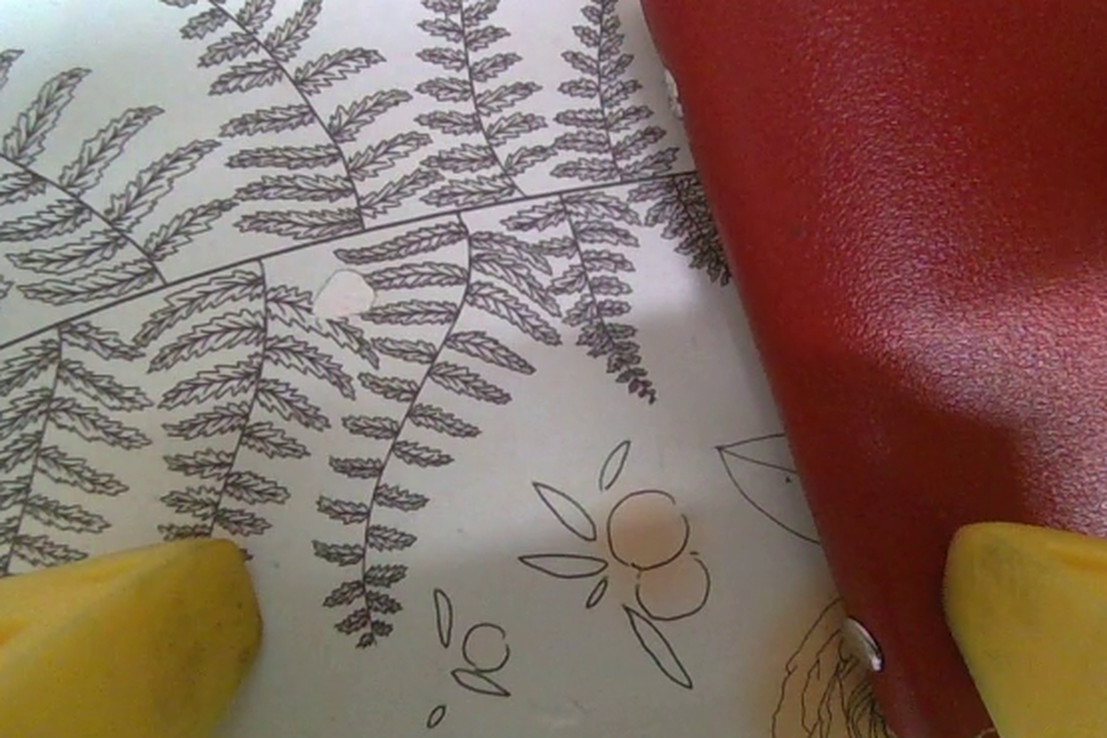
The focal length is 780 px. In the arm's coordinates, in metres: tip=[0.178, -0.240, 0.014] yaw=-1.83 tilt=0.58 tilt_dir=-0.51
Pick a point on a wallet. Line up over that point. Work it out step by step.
Wallet: at (948, 44)
Where the gripper would land: (611, 544)
Gap right in the image ~ 0.037 m
Gap up in the image ~ 0.059 m
Image right, in the arm's axes = (cos(yaw), sin(yaw)) = (cos(-1.83), sin(-1.83)) = (-0.256, -0.967)
Image up, in the arm's axes = (-sin(yaw), cos(yaw)) = (0.967, -0.256)
Move = gap right * image right + gap up * image up = 0.037 * (-0.256, -0.967) + 0.059 * (0.967, -0.256) = (0.048, -0.051) m
Target = tip + move = (0.178, -0.240) + (0.048, -0.051) = (0.226, -0.291) m
Length of the move = sqrt(0.048**2 + (-0.051)**2) = 0.070 m
Lined up already (within 0.02 m)? 0.070 >= 0.02, so no
